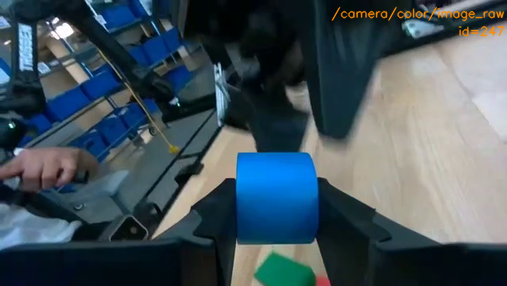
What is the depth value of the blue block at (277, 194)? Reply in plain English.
About 9.4 centimetres.
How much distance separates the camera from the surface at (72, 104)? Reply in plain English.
Depth: 279.1 centimetres.
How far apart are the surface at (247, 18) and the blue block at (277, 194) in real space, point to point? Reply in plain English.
About 11.8 centimetres, straight-line.
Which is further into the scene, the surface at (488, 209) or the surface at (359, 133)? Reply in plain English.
The surface at (359, 133) lies farther out.
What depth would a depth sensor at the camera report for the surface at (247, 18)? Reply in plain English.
The depth is 16.0 centimetres.
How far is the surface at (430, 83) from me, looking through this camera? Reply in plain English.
The camera is 38.0 centimetres from the surface at (430, 83).
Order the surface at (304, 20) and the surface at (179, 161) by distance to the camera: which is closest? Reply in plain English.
Closer: the surface at (304, 20)
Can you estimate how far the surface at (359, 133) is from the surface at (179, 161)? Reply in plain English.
The distance is about 238.2 centimetres.
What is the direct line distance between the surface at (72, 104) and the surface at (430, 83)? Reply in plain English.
About 331.7 centimetres, straight-line.
